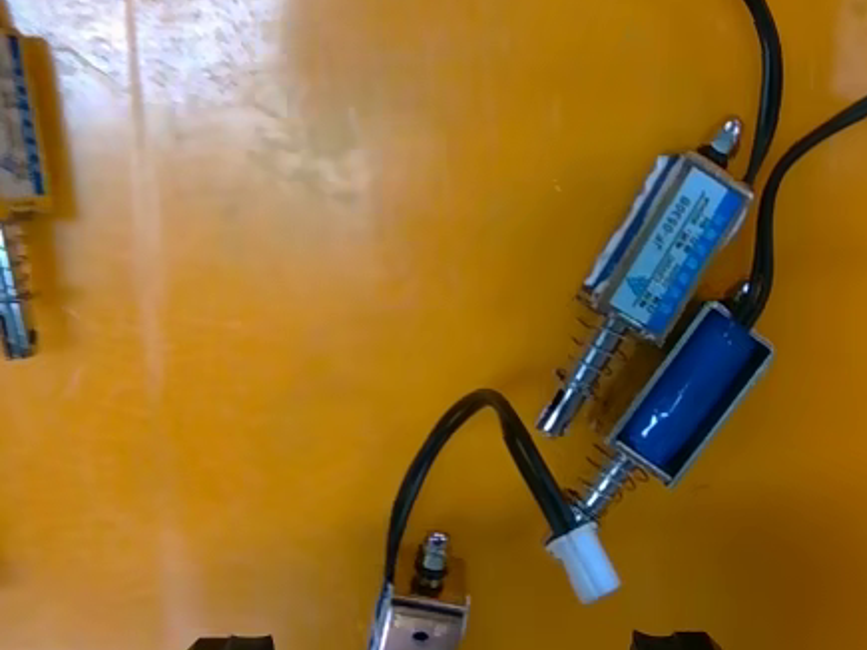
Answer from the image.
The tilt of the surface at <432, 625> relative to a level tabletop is 5°.
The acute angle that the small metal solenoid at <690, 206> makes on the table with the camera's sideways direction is 60°.
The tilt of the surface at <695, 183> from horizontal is 4°.
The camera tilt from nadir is 12°.
